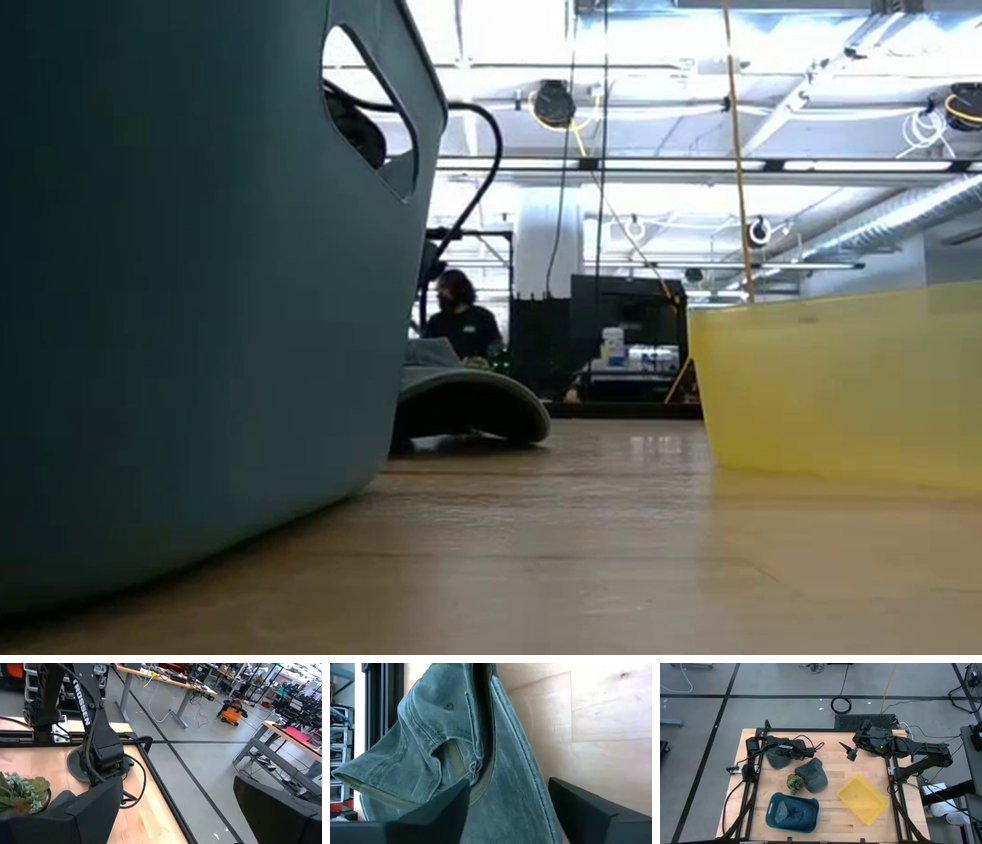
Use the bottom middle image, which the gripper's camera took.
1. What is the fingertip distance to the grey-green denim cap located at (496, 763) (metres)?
Around 0.015 m
